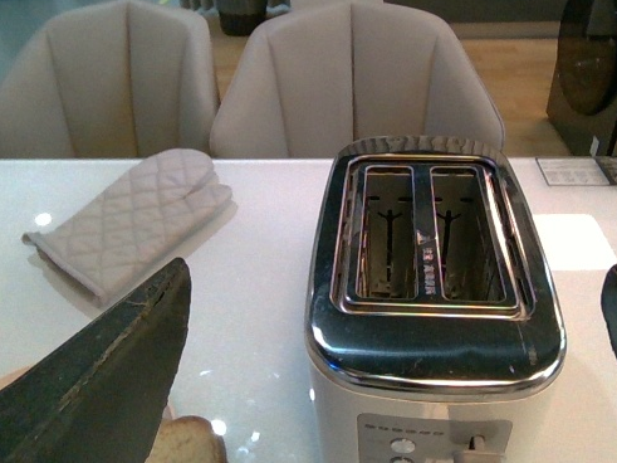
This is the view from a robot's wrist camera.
1. How far apart sideways are the gripper tips and the toaster at 436,274, and in what direction?
I'd say 4.3 centimeters right.
2. you need to point at the bread at 186,439 - up or down in your camera picture?
That's a move down.
3. Does the end effector have to travel left to line up with the bread at 186,439? (yes/no)
Yes
4. How far forward must the end effector still travel before its fingertips come level with the bread at 186,439?
About 13.9 centimeters along the axis.
